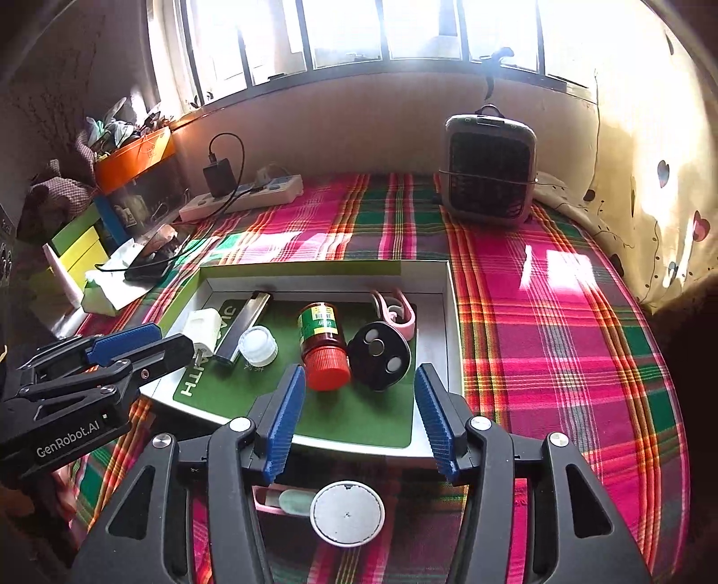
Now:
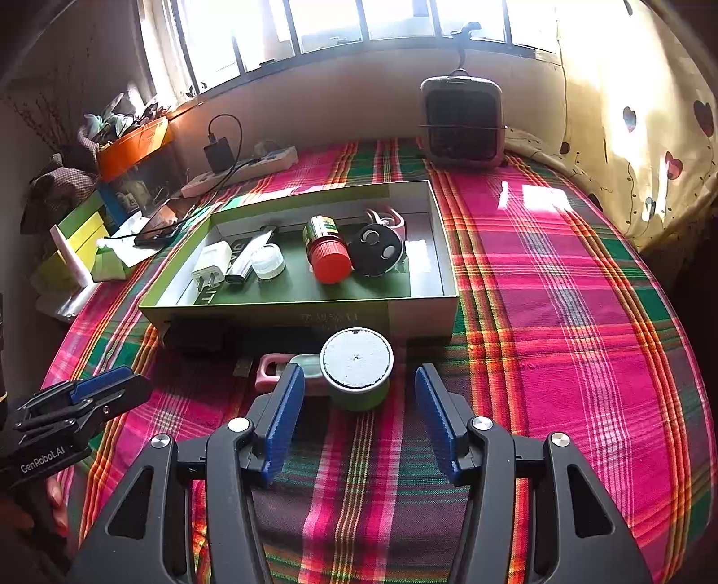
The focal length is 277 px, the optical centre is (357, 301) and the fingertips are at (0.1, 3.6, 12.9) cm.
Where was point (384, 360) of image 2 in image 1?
[375, 519]
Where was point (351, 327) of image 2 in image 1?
[344, 478]
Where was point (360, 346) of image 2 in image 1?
[352, 504]
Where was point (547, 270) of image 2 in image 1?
[564, 380]
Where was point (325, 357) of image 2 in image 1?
[315, 511]
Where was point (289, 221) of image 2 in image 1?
[285, 287]
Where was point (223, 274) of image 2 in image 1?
[211, 351]
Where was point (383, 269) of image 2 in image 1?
[385, 385]
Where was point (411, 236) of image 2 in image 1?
[420, 329]
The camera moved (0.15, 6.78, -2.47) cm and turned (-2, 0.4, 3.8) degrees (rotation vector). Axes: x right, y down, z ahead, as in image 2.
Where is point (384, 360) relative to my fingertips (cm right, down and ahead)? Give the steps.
Match in image 1: (375, 519)
Lens distortion: too large to triangulate
Depth by eye ~ 12.5 cm
Right of the camera = (x - centre x) * depth / focal length = (384 - 357) * 12.5 / 277 = 1.2 cm
Down from the camera = (y - centre y) * depth / focal length = (360 - 301) * 12.5 / 277 = 2.7 cm
Offset = (right, down, depth) - fingertips = (1.2, 2.7, 12.5) - (0.1, 3.6, 12.9) = (1.1, -0.9, -0.4) cm
Between the fingers? maybe
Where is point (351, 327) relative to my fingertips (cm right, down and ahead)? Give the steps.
Match in image 1: (344, 478)
Lens distortion: too large to triangulate
Depth by eye ~ 16.0 cm
Right of the camera = (x - centre x) * depth / focal length = (351 - 357) * 16.0 / 277 = -0.3 cm
Down from the camera = (y - centre y) * depth / focal length = (327 - 301) * 16.0 / 277 = 1.5 cm
Offset = (right, down, depth) - fingertips = (-0.3, 1.5, 16.0) - (0.1, 3.6, 12.9) = (-0.4, -2.1, 3.1) cm
Between the fingers? no
